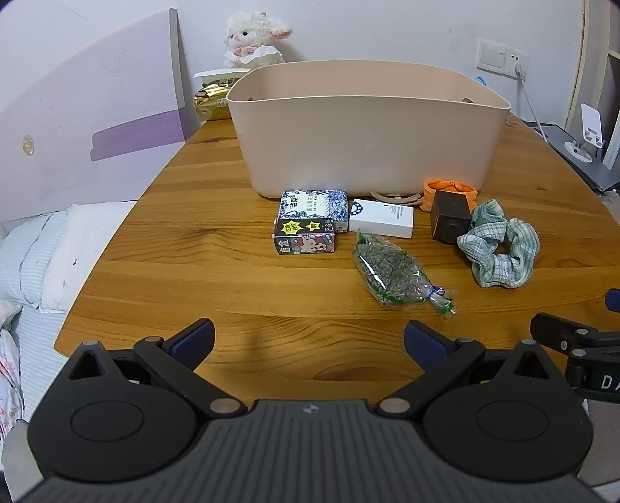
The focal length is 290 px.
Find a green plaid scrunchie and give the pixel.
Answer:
(500, 252)

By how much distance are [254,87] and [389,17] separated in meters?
0.48

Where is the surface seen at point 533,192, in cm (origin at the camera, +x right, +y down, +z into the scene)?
(31.2, -8.4, 31.1)

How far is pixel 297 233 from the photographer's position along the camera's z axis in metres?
0.24

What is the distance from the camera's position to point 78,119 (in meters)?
0.62

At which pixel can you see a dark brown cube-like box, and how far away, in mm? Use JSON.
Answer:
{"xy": [449, 214], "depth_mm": 237}

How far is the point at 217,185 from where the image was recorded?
0.35 meters

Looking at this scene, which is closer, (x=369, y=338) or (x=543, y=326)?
(x=543, y=326)

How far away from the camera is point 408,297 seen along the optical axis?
200 mm

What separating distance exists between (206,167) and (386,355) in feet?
1.14

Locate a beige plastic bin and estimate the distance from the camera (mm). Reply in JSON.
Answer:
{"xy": [368, 127], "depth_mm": 233}

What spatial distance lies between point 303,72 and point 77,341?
438 mm

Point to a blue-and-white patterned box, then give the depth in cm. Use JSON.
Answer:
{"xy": [314, 205], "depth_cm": 26.9}

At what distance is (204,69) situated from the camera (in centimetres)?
63.3

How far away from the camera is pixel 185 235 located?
28.9cm

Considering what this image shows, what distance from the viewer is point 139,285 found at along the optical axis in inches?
9.65

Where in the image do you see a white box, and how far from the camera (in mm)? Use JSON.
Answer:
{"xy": [381, 218], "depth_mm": 264}

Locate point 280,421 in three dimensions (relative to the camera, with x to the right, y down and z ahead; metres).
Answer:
(-0.007, 0.037, 0.055)

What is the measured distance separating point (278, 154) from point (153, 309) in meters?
0.18

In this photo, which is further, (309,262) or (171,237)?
(171,237)

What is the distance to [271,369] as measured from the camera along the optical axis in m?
0.19

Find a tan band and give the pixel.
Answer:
[395, 197]

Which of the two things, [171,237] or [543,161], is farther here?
[543,161]
